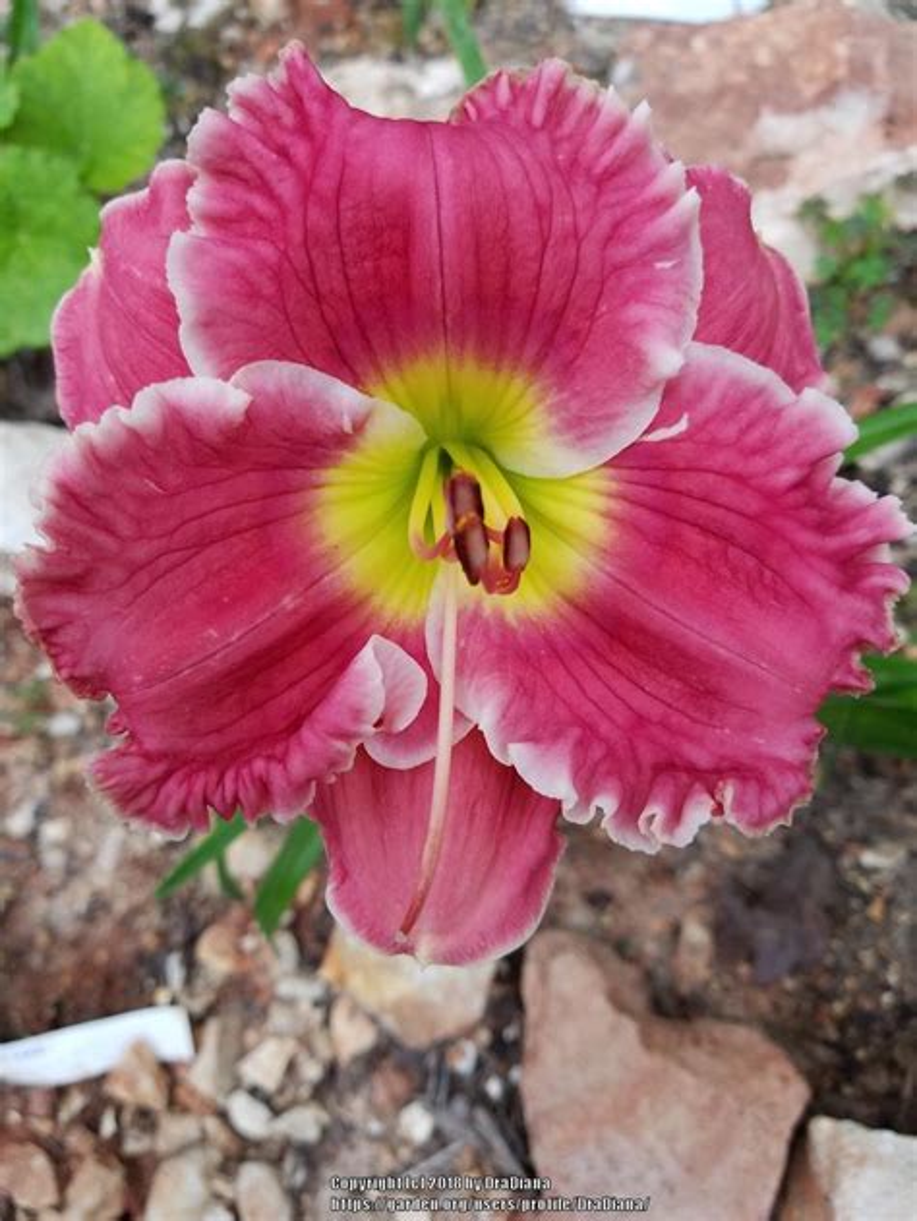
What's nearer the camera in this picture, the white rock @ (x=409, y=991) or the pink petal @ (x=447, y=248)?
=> the pink petal
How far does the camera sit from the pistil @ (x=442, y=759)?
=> 11.5 inches
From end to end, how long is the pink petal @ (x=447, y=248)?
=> 3.0 inches
